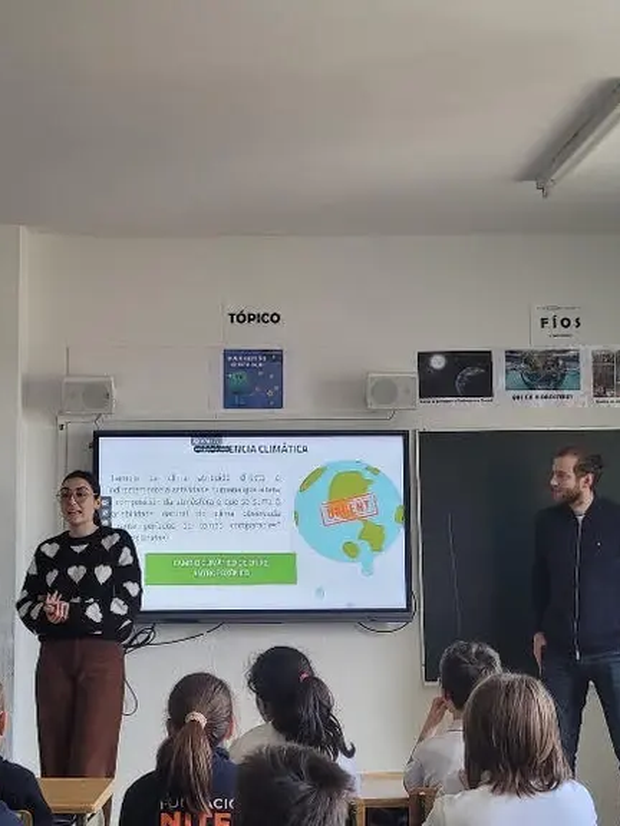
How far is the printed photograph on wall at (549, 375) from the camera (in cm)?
584.8
